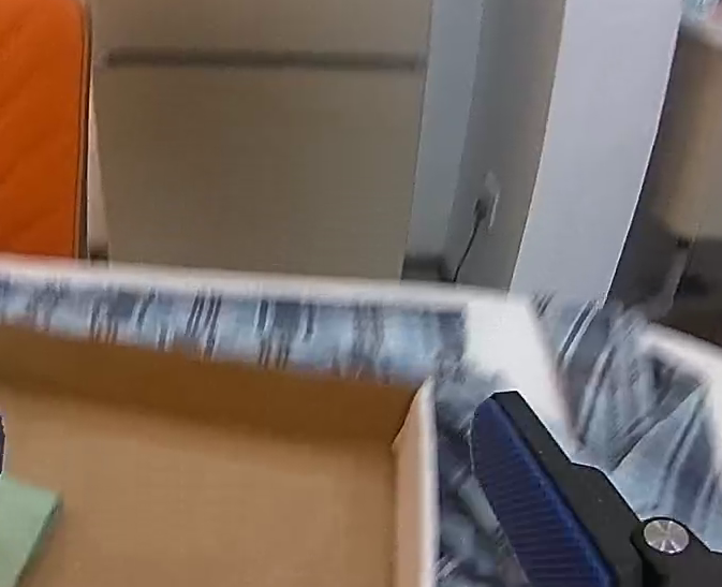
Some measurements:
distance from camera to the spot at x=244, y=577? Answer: It's about 24.4 centimetres away.
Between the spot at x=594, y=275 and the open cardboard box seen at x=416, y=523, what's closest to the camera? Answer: It looks like the open cardboard box seen at x=416, y=523 is nearer.
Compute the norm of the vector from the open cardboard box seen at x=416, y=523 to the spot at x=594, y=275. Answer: Roughly 116.0 centimetres in a straight line.
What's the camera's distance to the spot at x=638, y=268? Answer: Approximately 175.2 centimetres.
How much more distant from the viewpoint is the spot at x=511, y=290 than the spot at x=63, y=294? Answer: The spot at x=511, y=290 is farther by 92.3 centimetres.
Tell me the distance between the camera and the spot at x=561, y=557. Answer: That's 8.3 centimetres.
